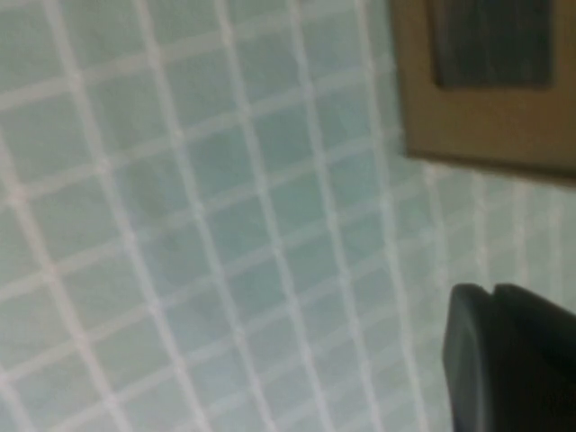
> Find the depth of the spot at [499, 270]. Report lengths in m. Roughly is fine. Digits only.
0.46
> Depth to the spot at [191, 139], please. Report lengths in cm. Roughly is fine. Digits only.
30
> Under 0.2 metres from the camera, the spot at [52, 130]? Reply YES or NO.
NO
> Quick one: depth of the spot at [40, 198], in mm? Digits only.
272
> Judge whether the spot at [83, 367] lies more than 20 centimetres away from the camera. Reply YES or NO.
YES
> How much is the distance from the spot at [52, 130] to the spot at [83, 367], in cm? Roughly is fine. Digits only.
13
